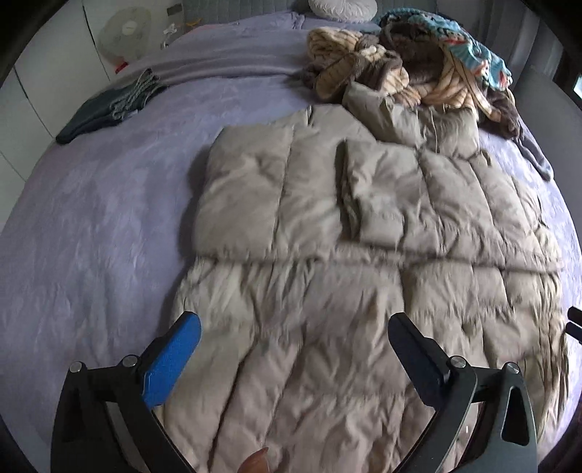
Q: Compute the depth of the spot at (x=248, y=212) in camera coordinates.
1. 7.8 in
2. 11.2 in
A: 1
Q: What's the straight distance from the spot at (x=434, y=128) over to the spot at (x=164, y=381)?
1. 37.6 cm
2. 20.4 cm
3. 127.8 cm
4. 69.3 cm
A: 1
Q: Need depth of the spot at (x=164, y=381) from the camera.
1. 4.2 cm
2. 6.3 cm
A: 2
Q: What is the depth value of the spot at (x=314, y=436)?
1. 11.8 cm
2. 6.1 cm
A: 1
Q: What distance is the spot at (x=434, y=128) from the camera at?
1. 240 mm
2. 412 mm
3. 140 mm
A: 1
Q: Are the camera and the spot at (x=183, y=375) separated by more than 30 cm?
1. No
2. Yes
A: 1
